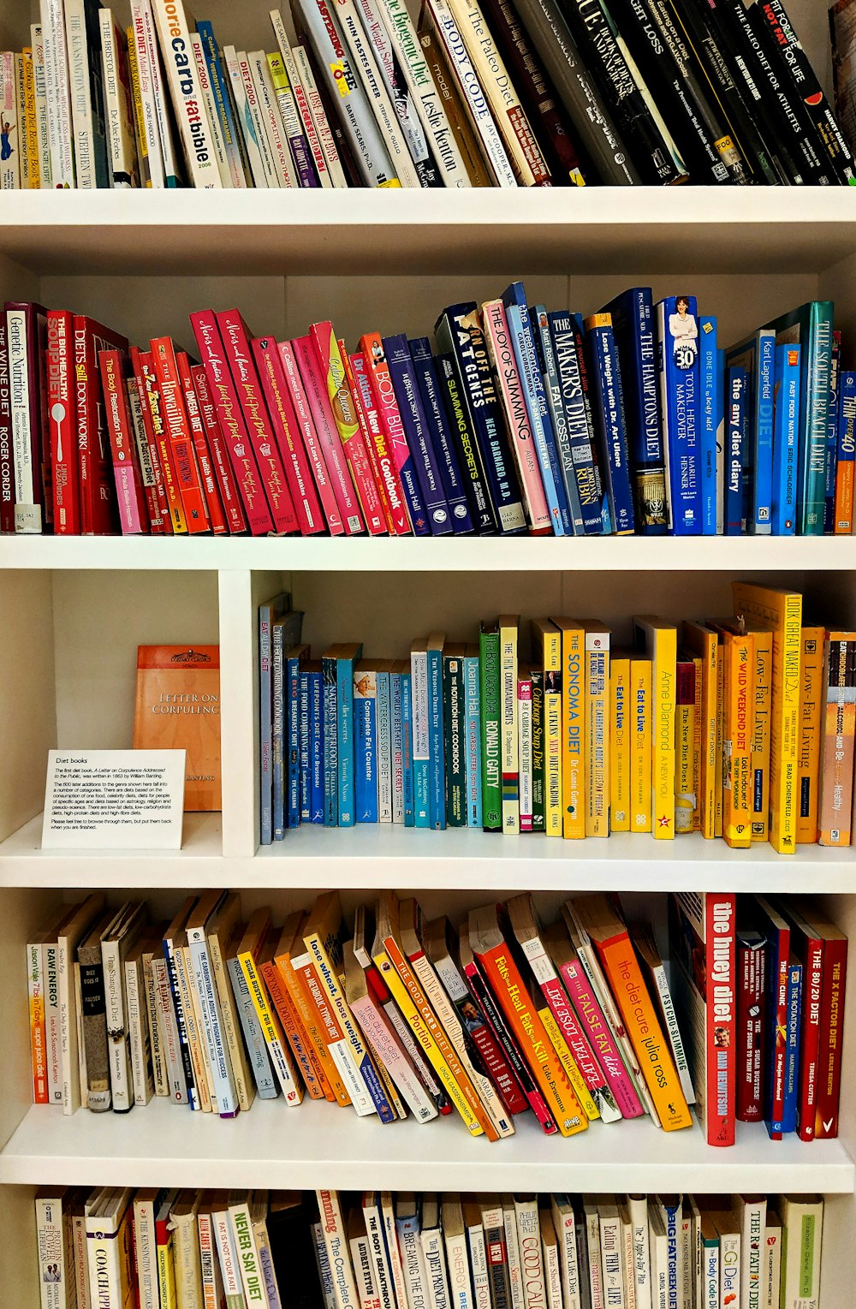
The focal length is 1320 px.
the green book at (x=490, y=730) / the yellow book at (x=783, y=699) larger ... The yellow book
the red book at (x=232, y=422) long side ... 0.2 metres
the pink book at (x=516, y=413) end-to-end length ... 0.2 metres
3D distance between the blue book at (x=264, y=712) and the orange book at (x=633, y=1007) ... 0.5 metres
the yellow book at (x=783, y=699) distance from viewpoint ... 1.2 metres
